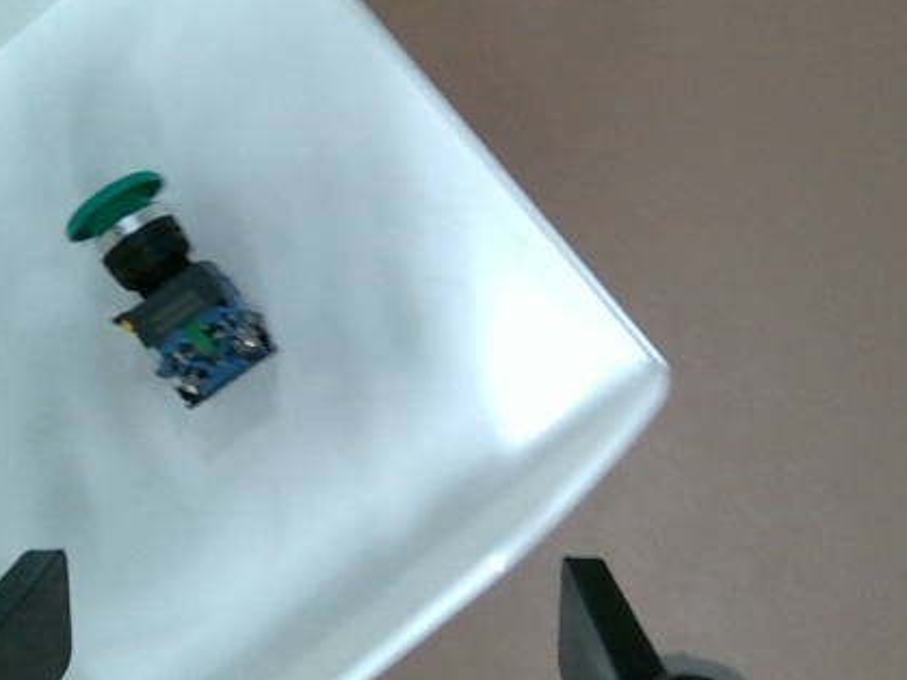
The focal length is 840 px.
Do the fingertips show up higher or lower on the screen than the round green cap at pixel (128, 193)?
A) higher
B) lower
B)
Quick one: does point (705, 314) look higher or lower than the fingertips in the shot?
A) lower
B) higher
B)
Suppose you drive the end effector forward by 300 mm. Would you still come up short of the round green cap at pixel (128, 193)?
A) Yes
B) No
B)
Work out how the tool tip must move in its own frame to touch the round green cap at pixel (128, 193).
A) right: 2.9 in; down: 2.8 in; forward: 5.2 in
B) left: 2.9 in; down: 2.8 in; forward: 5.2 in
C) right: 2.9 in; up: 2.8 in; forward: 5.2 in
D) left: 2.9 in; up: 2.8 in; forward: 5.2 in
D)
